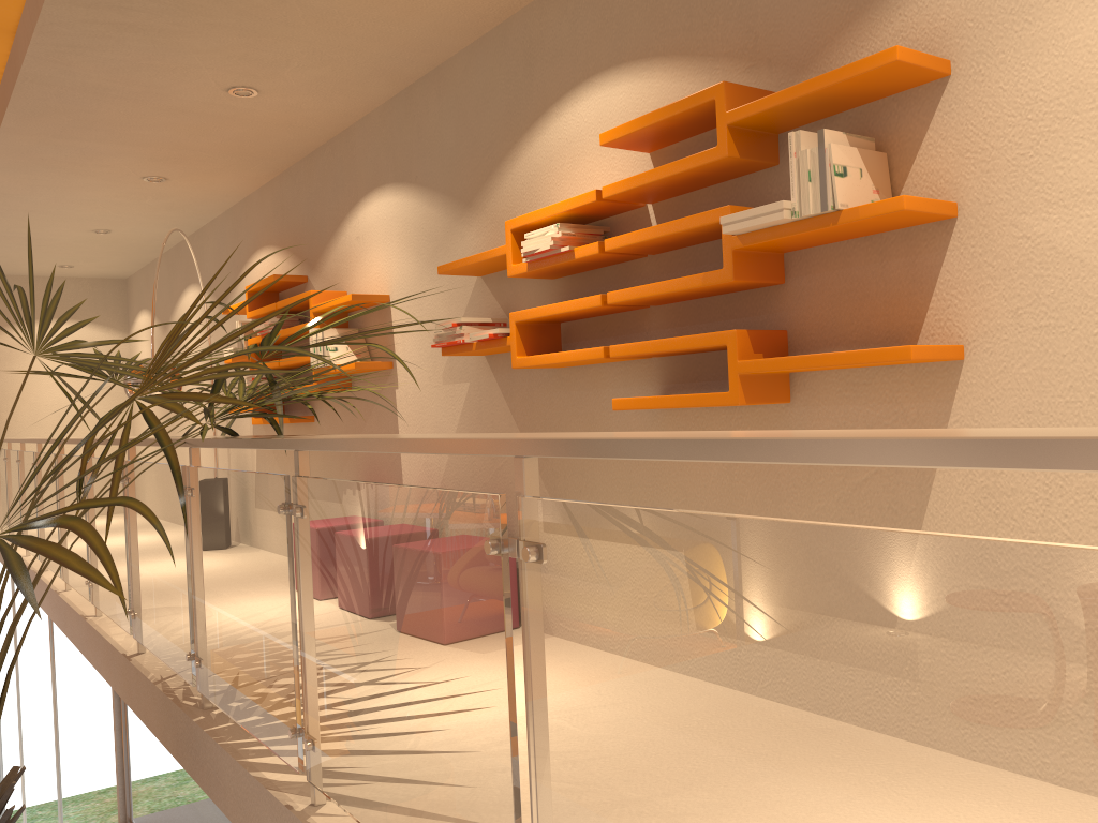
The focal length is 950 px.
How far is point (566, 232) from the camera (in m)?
3.518
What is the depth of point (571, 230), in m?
3.520
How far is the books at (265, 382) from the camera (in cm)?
631.4
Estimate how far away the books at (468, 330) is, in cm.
410.4
